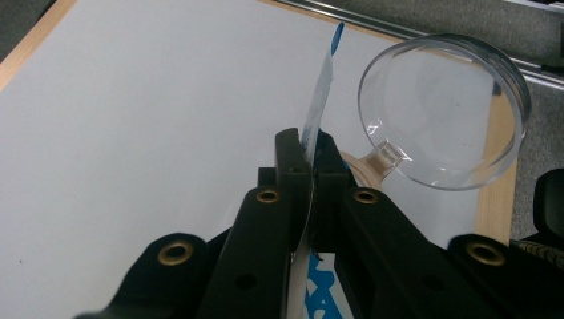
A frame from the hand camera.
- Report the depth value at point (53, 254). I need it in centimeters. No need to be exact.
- 25 cm, roughly.
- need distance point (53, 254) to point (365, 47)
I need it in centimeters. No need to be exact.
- 38 cm or so.
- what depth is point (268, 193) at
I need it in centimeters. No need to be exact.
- Roughly 8 cm from the viewpoint.
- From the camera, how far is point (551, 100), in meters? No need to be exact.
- 1.17 m or so.
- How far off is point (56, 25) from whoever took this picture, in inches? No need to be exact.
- 14 in or so.
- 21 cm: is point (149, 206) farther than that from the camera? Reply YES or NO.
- YES.
